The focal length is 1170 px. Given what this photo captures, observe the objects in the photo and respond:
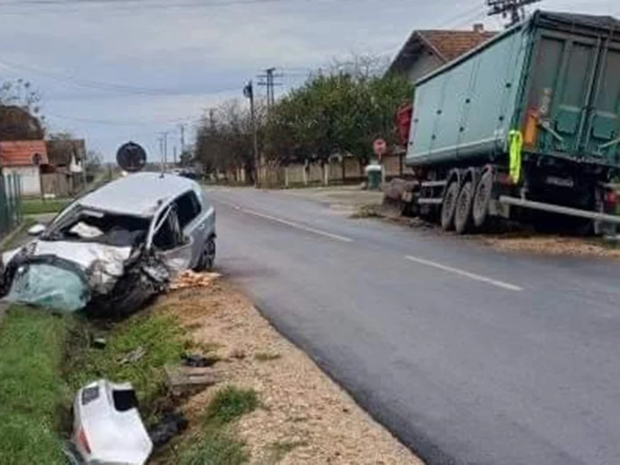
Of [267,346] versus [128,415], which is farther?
[267,346]

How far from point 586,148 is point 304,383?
13277 mm

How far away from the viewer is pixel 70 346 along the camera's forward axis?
12194mm

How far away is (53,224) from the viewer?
1608 centimetres

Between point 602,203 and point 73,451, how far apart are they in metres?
15.7

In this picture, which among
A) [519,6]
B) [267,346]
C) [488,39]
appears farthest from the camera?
[519,6]

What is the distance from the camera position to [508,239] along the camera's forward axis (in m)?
22.3

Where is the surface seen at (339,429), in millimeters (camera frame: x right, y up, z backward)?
(189, -1244, -7400)

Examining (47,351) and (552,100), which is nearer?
(47,351)

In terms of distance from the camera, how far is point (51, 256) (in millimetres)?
14102

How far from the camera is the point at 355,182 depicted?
74.5 m

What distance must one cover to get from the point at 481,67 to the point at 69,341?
554 inches

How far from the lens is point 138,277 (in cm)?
1462

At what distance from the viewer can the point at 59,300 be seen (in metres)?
13.8

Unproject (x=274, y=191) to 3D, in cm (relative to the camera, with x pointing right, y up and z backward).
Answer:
(-210, 238, -6841)

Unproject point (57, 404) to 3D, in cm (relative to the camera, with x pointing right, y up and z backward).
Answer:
(-190, -130, -884)

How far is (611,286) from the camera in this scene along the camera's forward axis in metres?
14.2

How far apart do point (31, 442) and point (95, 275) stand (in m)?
6.93

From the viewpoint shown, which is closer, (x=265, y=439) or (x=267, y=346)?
(x=265, y=439)

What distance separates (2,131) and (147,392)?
202 ft

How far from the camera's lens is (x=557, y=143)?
68.1 feet

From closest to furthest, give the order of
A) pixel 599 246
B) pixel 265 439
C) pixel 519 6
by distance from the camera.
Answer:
1. pixel 265 439
2. pixel 599 246
3. pixel 519 6

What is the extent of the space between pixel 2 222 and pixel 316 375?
19.8 metres
